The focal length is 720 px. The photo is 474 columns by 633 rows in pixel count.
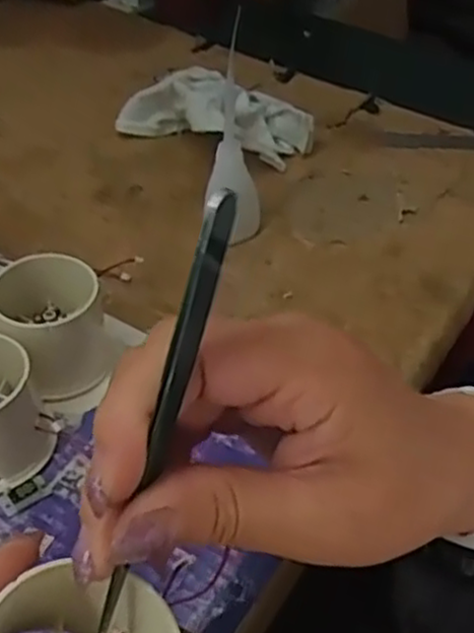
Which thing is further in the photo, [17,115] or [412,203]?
[17,115]

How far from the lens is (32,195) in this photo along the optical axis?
47.8 centimetres

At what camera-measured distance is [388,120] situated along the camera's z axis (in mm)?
549

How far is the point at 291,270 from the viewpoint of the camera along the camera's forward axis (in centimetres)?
43.2

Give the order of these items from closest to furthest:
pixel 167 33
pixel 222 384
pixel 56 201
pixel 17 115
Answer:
pixel 222 384, pixel 56 201, pixel 17 115, pixel 167 33

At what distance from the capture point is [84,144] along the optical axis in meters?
0.516

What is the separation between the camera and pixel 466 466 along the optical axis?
212mm

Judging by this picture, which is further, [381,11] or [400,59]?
[381,11]

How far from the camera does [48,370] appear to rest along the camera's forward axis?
0.345m

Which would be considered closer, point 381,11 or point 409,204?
point 409,204

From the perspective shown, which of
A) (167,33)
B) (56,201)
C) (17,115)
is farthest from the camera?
(167,33)

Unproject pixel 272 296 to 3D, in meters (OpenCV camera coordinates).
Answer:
(0.021, -0.011, 0.416)

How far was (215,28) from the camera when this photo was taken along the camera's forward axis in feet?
2.292

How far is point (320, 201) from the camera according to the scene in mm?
477

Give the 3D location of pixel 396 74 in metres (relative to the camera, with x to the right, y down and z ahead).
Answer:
(0.146, -0.222, 0.654)

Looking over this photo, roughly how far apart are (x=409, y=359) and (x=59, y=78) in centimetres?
36.8

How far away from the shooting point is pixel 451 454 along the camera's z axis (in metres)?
0.209

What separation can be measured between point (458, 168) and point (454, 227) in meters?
0.066

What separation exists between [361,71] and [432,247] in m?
0.287

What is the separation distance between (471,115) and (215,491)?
0.580 m

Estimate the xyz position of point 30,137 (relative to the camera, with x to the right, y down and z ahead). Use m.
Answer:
(-0.147, -0.128, 0.524)

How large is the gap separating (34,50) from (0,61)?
0.108 feet

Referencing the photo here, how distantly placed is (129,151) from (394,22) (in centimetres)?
71.6
